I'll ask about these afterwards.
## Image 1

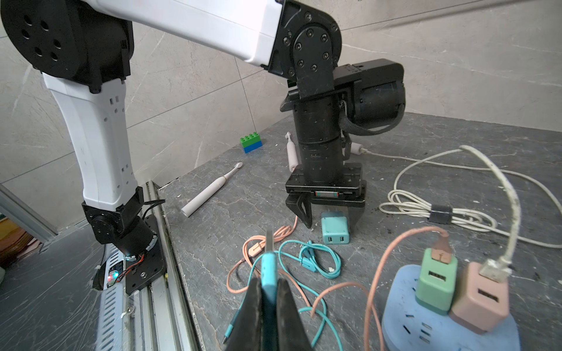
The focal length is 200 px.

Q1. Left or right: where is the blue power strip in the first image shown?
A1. right

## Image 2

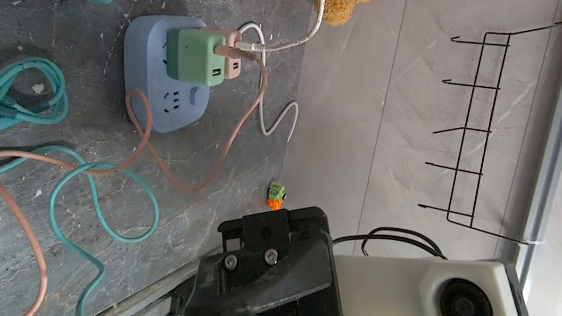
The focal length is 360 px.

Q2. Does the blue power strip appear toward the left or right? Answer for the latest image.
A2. left

